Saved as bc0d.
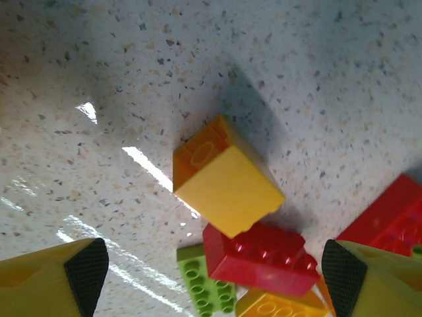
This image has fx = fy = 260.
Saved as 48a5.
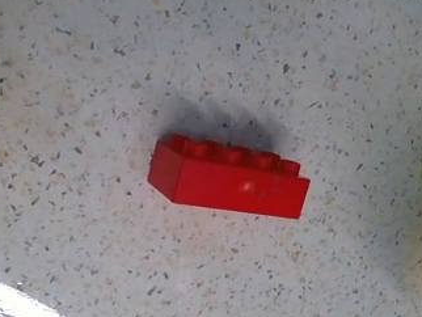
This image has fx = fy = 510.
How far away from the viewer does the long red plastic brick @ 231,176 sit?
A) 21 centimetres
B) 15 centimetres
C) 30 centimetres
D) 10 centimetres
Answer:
A
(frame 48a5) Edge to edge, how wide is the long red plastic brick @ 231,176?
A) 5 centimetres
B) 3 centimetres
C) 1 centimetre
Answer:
B
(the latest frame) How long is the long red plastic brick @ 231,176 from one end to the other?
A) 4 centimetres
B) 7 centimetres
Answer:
B
